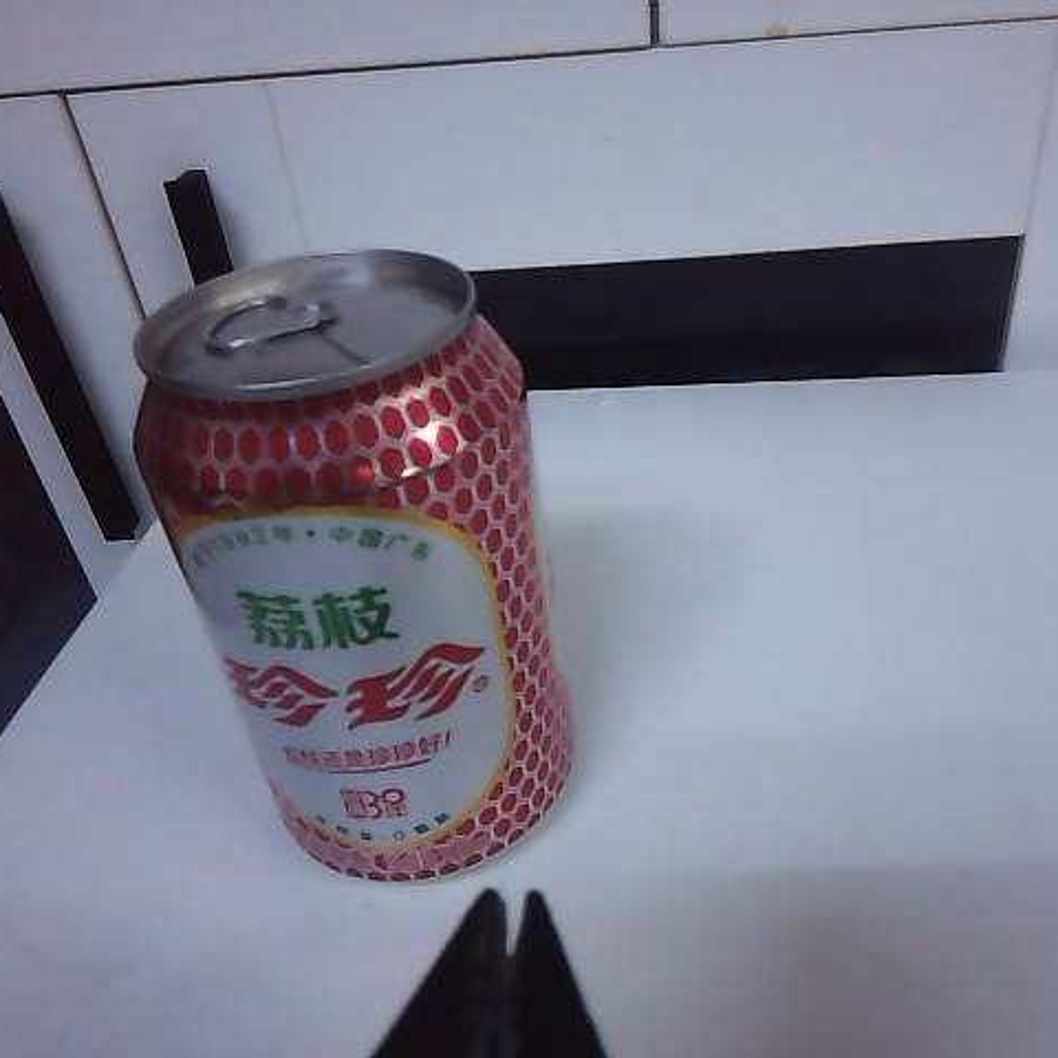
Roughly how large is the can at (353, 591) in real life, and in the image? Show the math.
Physical size ~ 12.0 cm
Opposite edges: (307, 259), (394, 878)
Apparent size = sqrt((394 - 307)**2 + (878 - 259)**2) = 625 px
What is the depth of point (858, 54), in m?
0.319
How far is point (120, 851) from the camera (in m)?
0.217
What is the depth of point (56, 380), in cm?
38.9
